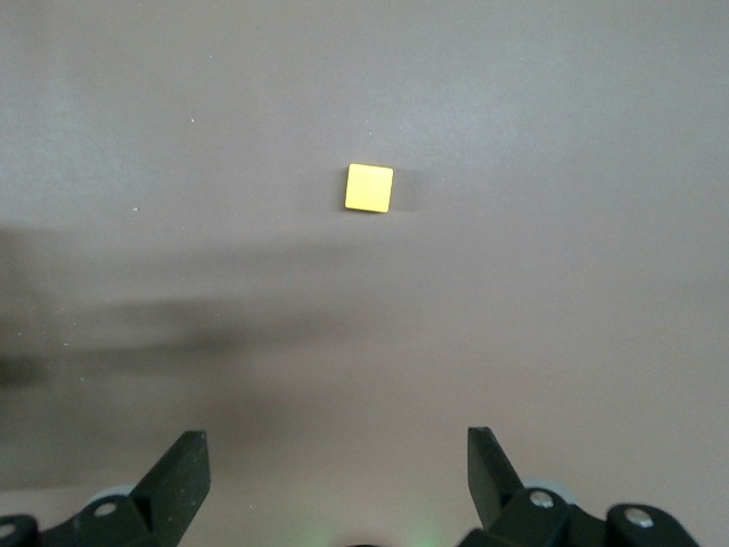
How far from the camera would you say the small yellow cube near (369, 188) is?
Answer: 20.4 in.
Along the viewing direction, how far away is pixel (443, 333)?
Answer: 23.4 in.
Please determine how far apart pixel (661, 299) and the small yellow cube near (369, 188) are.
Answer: 16.3 in.
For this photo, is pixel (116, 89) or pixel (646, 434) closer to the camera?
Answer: Pixel (116, 89).
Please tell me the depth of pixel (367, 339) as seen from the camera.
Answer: 23.6 in.
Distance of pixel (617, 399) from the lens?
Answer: 24.0 in.
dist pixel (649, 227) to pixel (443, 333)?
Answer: 11.6 in.
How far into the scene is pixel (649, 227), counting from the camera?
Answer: 22.0 in.
